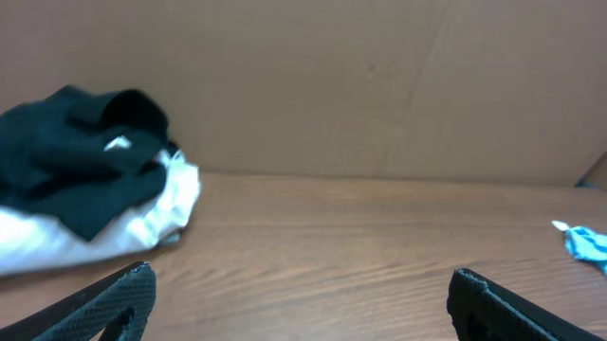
L/R offset from the fingertips to the black cloth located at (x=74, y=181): 26 centimeters to the left
the black cloth ahead of fingertips along the approach axis: 23 centimeters
